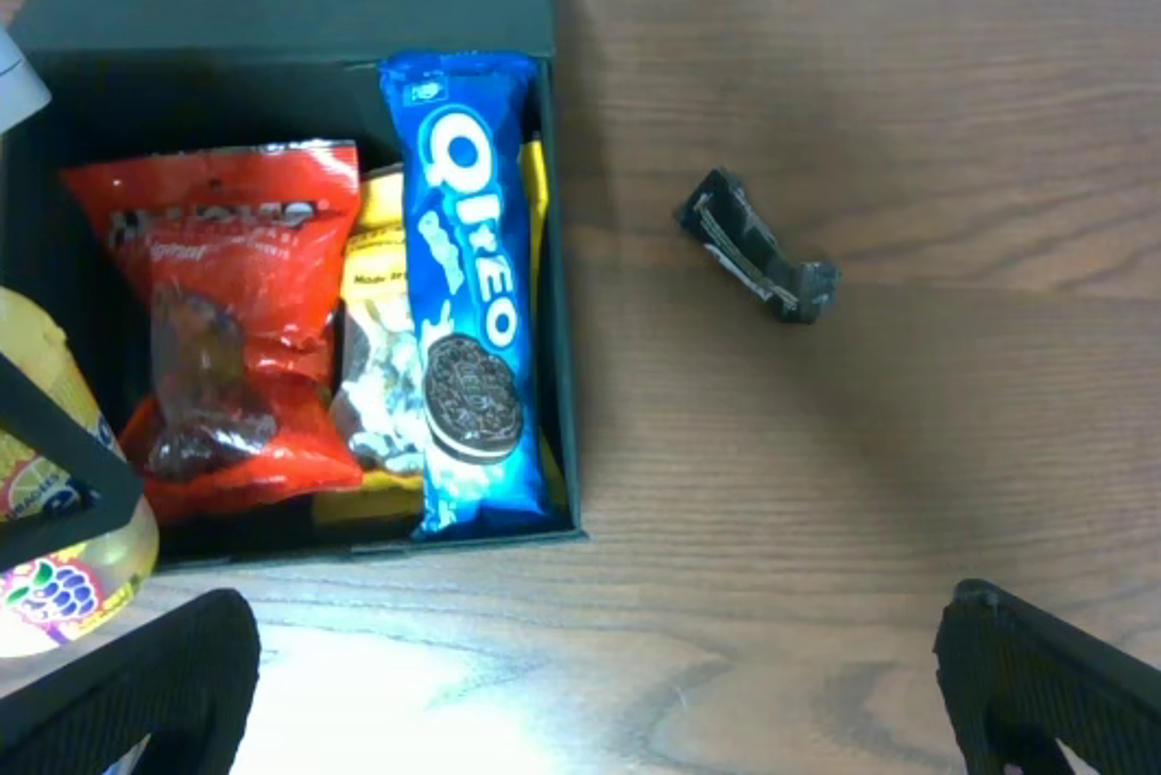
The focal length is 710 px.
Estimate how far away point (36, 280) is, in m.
0.253
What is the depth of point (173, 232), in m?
0.277
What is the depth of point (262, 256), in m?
0.274
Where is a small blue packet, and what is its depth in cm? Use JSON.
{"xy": [455, 94], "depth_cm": 25.2}
